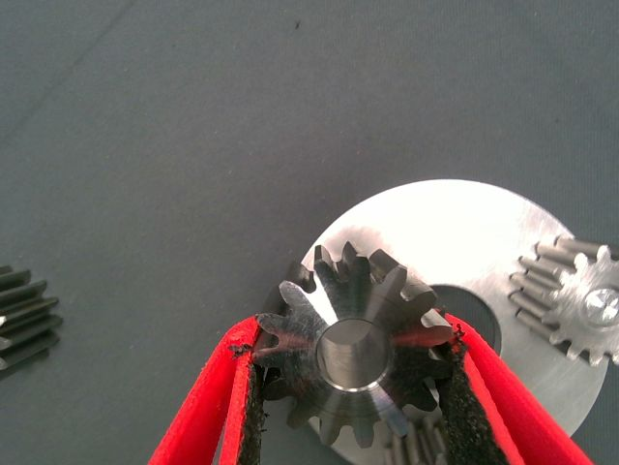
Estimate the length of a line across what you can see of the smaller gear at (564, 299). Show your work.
True size ≈ 4.0 cm
Endpoints: (564, 237), (564, 340)
Apparent size = 340 - 237 = 103 px
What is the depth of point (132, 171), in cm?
17.1
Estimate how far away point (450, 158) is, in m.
0.16
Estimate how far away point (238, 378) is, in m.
0.07
